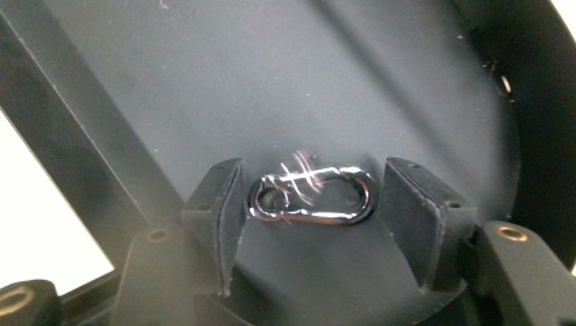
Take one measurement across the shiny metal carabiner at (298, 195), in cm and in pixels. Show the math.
Real size ≈ 4.2 cm
Edge pixels: (249, 195), (378, 195)
Size in the image = 378 - 249 = 129 px
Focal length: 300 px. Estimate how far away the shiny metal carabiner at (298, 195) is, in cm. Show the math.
Depth = focal length × real size / size in the image = 300 × 4.2 / 129 = 9.8 cm
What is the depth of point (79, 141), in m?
0.113
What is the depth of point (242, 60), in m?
0.117
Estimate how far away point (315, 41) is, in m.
0.117
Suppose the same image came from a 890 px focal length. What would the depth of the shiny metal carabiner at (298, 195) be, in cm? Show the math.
Depth = focal length × real size / size in the image = 890 × 4.2 / 129 = 29.0 cm
